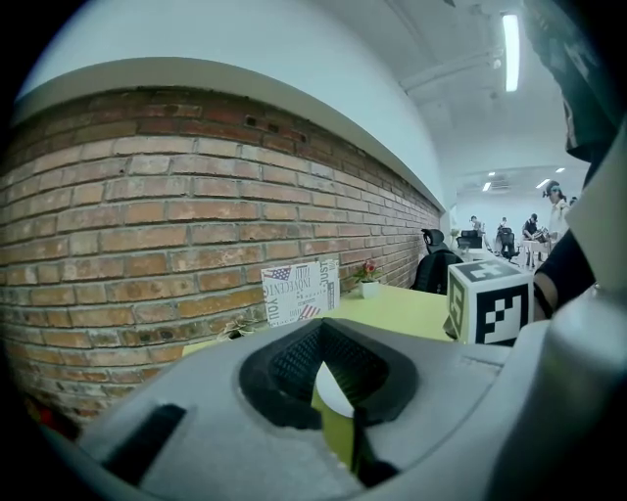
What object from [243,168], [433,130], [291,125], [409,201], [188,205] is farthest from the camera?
[433,130]

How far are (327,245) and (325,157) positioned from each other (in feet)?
1.177

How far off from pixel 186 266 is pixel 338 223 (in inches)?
20.46

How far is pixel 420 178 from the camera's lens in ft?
3.188

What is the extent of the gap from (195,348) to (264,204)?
0.424 metres

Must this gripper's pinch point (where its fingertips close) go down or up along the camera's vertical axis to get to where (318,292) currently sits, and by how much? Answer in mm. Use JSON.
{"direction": "down", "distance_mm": 88}

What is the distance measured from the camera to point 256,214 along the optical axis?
38.8 centimetres

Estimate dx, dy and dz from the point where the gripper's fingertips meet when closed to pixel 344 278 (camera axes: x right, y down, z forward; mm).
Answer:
(103, 76, 504)

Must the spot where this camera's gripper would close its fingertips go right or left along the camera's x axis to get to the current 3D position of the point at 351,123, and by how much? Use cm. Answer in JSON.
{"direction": "right", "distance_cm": 11.6}

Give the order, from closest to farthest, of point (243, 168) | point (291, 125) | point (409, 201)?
point (243, 168) → point (291, 125) → point (409, 201)

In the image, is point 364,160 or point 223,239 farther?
point 364,160

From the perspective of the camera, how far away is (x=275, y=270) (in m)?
0.384

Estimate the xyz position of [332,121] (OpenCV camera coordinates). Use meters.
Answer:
(0.053, -0.466, 0.445)

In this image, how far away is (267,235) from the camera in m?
0.411

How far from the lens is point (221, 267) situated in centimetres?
33.4

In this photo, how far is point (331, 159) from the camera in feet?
1.845

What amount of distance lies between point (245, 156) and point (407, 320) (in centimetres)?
66.6

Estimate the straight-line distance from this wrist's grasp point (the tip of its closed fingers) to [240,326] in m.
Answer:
0.269

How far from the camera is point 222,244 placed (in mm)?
336

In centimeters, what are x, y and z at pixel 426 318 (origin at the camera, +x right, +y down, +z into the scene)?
(32.0, 20.9, 35.4)

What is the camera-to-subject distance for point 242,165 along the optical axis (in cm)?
35.6

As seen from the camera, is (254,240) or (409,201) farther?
(409,201)

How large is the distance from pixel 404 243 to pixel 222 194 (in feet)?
3.806

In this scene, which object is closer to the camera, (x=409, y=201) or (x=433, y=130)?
(x=409, y=201)

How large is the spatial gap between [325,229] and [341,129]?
0.413m

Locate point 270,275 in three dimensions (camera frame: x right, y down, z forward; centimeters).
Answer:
(-12.5, 7.3, 37.7)

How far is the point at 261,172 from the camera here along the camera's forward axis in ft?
1.282
